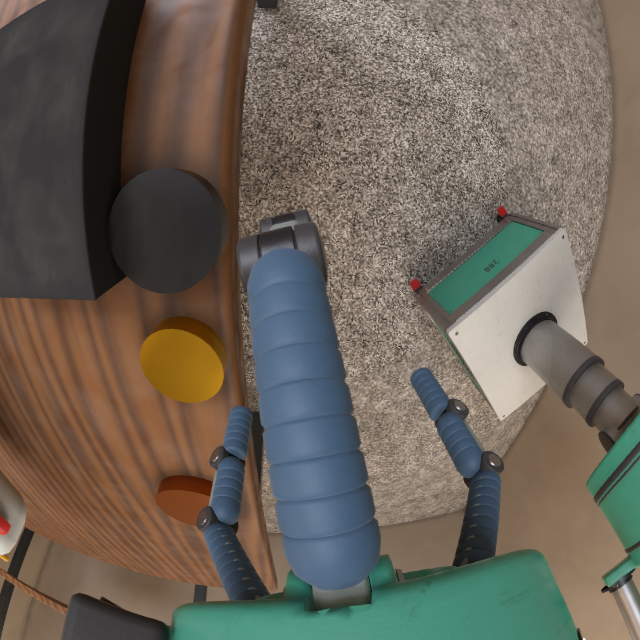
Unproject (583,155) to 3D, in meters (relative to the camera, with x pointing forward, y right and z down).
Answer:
(0.777, 1.151, -0.719)

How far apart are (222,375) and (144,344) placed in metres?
0.06

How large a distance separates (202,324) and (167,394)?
0.07 meters

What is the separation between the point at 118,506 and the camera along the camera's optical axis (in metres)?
0.34

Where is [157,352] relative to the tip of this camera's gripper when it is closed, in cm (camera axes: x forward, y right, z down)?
(1.8, -11.9, 0.4)

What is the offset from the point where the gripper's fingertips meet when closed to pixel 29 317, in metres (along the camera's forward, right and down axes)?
(0.012, -0.280, -0.022)

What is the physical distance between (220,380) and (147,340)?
0.06m

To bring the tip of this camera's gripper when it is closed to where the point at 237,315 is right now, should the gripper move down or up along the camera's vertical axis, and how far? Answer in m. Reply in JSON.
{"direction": "up", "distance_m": 0.023}

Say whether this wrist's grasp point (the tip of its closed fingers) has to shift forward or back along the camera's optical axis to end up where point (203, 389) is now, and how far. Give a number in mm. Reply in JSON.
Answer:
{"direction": "forward", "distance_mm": 36}

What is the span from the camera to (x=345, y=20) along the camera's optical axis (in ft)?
1.87

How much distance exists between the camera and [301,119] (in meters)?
0.72

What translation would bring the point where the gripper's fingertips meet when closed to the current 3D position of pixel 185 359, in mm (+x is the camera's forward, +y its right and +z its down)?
(23, -98, 9)

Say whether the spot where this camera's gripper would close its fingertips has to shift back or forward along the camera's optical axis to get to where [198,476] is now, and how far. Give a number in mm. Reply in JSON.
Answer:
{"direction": "forward", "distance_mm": 120}

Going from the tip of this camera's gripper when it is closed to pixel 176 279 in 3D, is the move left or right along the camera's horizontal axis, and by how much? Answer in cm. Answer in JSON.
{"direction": "left", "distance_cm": 9.1}

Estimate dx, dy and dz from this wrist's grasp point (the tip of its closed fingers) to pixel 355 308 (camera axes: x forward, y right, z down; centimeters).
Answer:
(84.3, 12.3, -5.9)

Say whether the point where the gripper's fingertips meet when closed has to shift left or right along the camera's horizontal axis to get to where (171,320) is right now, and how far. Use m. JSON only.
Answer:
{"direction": "left", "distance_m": 0.109}

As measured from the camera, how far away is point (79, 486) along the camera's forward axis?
31.4 cm

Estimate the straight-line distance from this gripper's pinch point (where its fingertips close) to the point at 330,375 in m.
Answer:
0.13

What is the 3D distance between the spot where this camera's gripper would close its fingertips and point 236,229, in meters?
0.11

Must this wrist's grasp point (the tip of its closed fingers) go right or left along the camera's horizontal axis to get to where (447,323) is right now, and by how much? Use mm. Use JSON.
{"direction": "right", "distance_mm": 345}
